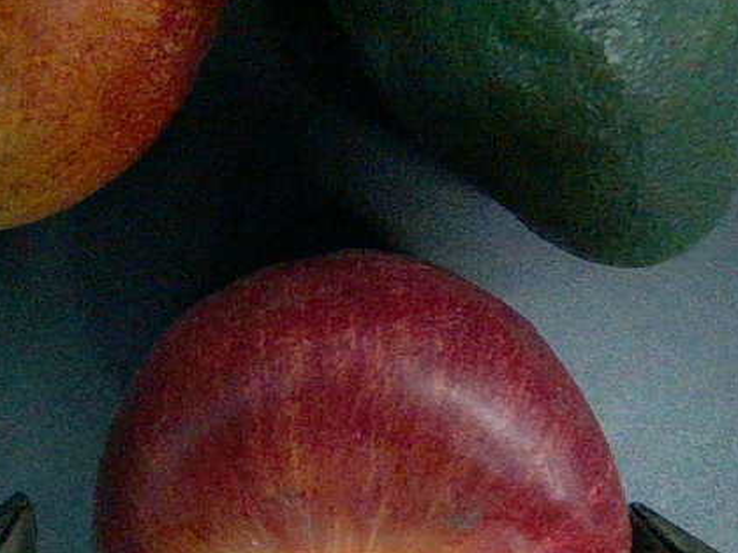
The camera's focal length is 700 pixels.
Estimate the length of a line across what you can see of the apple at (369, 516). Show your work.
Physical size: about 6.7 cm
Edges: (95, 516), (626, 516)
Apparent size = 626 - 95 = 531 px
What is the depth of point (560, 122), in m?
0.09
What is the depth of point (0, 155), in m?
0.09
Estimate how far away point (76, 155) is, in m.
0.09
